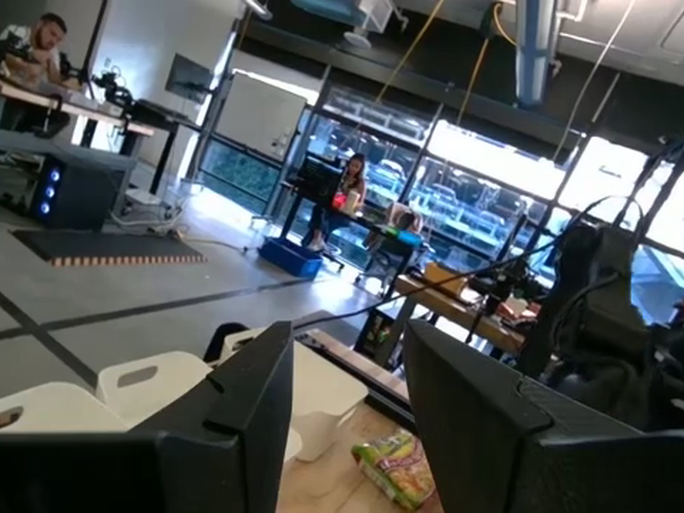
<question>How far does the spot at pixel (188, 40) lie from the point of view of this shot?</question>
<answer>440 cm.</answer>
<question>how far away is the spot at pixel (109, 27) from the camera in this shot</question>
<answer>372 cm.</answer>
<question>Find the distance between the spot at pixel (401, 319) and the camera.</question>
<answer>255 cm.</answer>
